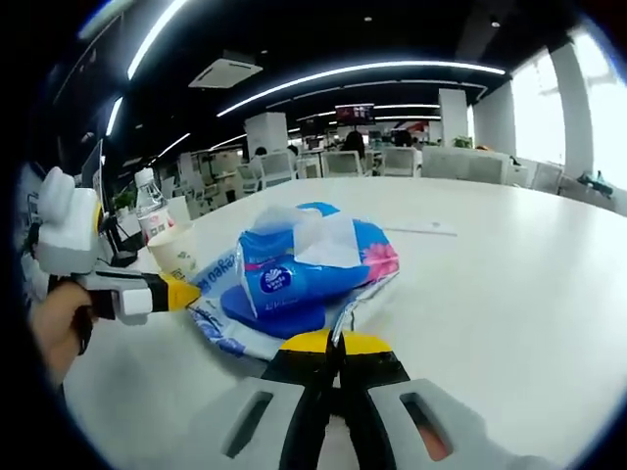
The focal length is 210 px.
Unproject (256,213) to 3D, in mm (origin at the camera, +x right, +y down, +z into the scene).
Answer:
(-213, -73, 573)

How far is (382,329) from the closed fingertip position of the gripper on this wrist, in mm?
61

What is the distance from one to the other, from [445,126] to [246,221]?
4779 millimetres

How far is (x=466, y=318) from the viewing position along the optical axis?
0.158 metres

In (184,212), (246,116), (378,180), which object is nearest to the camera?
(378,180)

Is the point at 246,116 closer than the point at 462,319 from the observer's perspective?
No

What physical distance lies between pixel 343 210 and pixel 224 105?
188.14 inches

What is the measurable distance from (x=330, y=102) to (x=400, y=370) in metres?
5.423

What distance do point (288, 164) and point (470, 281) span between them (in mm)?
2710

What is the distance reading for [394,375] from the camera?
0.213 feet

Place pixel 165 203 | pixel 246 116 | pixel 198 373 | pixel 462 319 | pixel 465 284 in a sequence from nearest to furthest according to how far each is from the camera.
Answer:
1. pixel 198 373
2. pixel 462 319
3. pixel 465 284
4. pixel 165 203
5. pixel 246 116

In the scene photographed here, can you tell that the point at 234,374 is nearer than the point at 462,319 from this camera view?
Yes

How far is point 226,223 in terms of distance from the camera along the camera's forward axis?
0.532 m

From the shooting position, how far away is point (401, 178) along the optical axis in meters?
0.875

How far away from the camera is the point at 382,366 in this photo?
2.84 inches

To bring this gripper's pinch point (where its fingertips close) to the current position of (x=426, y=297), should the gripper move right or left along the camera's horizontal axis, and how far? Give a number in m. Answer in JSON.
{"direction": "right", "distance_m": 0.092}

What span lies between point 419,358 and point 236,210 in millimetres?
690

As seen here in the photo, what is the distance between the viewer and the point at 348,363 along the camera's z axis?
7.8cm

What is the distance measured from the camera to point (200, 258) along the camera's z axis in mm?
341

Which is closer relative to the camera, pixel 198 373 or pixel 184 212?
pixel 198 373

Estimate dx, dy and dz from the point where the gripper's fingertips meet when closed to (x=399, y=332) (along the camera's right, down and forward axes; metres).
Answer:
(0.050, 0.027, 0.035)

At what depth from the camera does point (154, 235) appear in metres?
0.221

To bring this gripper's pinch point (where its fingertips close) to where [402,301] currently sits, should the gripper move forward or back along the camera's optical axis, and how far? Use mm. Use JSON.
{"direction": "forward", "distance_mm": 72}

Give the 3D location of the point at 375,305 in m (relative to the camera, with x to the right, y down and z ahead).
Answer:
(0.046, 0.067, 0.195)

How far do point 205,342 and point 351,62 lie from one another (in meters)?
4.048

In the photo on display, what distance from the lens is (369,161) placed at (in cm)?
235.4

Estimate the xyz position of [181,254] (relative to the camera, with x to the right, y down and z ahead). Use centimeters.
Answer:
(-19.1, 1.9, 21.7)
